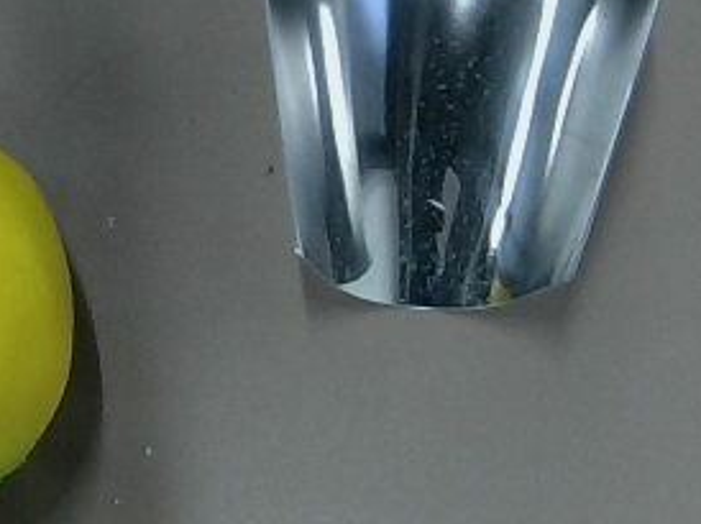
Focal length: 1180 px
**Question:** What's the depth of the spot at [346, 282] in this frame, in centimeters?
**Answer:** 31.3 cm

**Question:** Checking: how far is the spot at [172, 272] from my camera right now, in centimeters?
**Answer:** 32.2 cm

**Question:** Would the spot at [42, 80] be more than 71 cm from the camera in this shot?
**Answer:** No

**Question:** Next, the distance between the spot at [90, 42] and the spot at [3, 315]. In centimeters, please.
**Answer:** 9.1 cm

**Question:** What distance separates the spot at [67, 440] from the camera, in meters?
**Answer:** 0.322 m

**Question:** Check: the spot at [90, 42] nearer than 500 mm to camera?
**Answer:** Yes

